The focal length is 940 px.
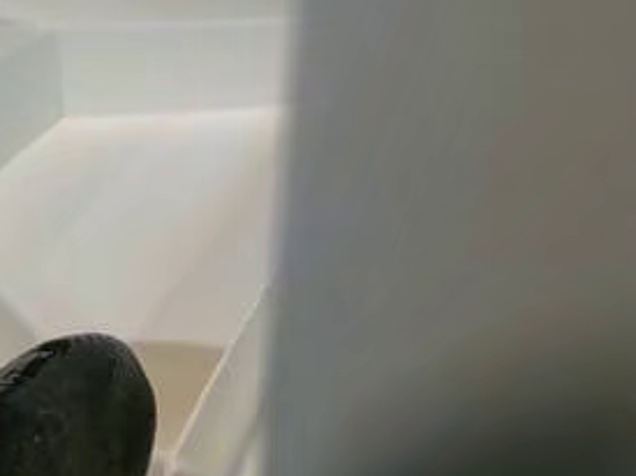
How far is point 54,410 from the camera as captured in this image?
0.259 feet

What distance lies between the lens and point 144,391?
96 millimetres

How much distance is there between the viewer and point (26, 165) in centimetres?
29.5

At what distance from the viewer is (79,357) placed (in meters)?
0.091
